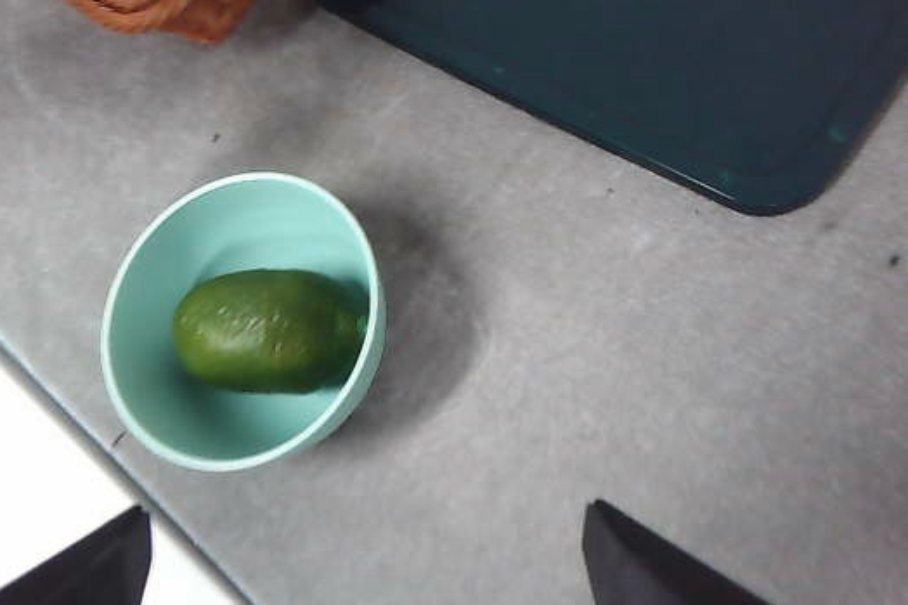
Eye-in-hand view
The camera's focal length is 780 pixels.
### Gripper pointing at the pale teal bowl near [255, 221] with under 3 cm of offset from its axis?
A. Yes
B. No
B

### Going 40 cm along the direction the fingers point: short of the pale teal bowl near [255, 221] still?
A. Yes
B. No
B

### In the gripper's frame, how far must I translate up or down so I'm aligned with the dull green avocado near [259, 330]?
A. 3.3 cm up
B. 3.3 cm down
B

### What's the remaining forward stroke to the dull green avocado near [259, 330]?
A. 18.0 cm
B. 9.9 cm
A

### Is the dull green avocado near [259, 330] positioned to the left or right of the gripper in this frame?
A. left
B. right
A

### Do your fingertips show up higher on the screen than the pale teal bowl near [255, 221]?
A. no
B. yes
A

